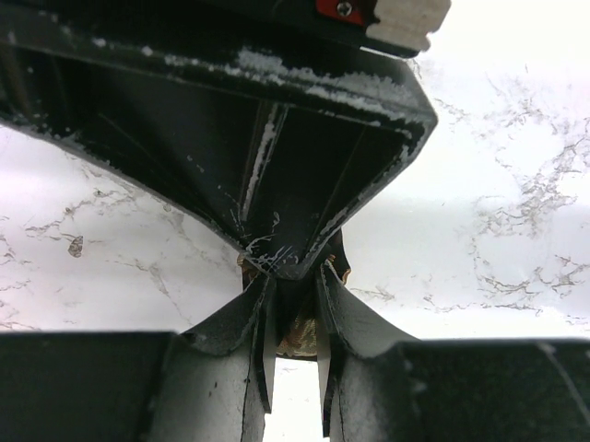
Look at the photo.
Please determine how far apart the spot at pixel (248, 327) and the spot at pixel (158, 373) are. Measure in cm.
4.9 cm
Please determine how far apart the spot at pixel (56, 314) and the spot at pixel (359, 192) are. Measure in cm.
16.2 cm
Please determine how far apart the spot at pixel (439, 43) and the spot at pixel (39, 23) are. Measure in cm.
13.2 cm
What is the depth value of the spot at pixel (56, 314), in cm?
16.8 cm
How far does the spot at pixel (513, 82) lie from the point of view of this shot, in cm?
14.1 cm
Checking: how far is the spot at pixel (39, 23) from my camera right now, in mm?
45 mm
